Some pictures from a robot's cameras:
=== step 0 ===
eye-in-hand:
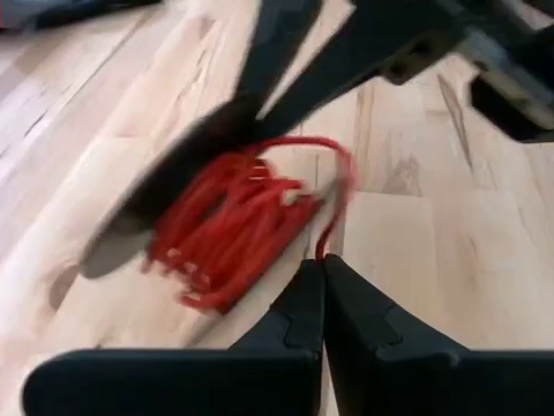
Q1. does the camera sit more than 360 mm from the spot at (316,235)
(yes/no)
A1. No

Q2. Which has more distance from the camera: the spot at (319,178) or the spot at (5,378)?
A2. The spot at (319,178)

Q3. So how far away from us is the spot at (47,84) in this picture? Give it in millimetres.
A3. 313 mm

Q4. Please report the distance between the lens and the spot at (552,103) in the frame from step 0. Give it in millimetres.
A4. 120 mm

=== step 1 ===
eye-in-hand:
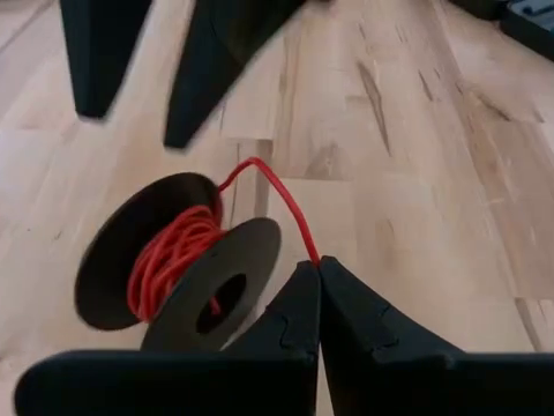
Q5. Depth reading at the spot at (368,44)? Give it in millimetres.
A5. 301 mm

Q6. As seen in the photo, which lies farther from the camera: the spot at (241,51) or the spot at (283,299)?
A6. The spot at (241,51)

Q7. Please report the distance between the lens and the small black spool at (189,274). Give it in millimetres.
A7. 101 mm

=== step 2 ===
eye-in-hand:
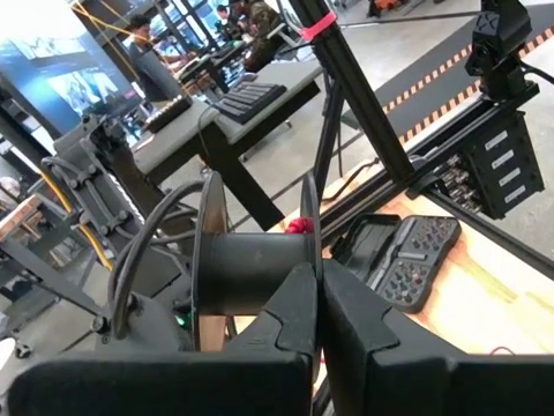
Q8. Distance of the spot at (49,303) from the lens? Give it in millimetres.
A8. 3175 mm

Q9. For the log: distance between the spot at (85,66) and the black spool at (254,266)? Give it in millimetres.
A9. 1302 mm

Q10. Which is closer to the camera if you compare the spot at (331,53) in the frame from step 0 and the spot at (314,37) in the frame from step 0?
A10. The spot at (331,53) in the frame from step 0

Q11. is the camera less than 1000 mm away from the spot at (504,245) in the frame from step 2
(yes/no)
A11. Yes

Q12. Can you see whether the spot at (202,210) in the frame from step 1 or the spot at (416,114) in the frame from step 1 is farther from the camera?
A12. The spot at (416,114) in the frame from step 1

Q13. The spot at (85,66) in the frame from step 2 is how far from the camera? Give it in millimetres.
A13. 1178 mm

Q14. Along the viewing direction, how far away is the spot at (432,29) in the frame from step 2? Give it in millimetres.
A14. 3445 mm

